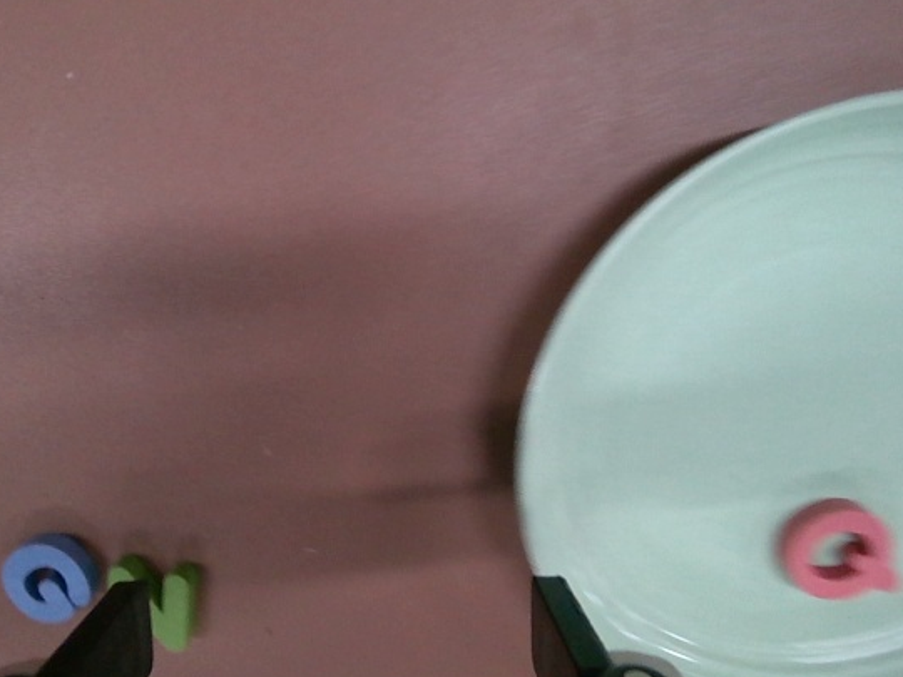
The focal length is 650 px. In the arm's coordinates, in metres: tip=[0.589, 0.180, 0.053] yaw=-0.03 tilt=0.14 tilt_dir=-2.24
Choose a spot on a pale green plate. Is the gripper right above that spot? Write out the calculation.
Pale green plate: at (714, 370)
Spot straight below the gripper: (364, 491)
Offset right in the image ≈ 0.111 m
Offset up in the image ≈ 0.044 m
Image right, in the arm's axes = (cos(yaw), sin(yaw)) = (cos(-0.03), sin(-0.03)) = (1.000, -0.030)
Image up, in the arm's axes = (-sin(yaw), cos(yaw)) = (0.030, 1.000)
Move = offset right · image right + offset up · image up = 0.111 · (1.000, -0.030) + 0.044 · (0.030, 1.000) = (0.112, 0.041) m
New position = tip + move = (0.589, 0.180) + (0.112, 0.041) = (0.701, 0.221) m
Distance to move = √(0.112² + 0.041²) = 0.119 m
Lined up (within 0.02 m)? 0.119 ≥ 0.02, so no
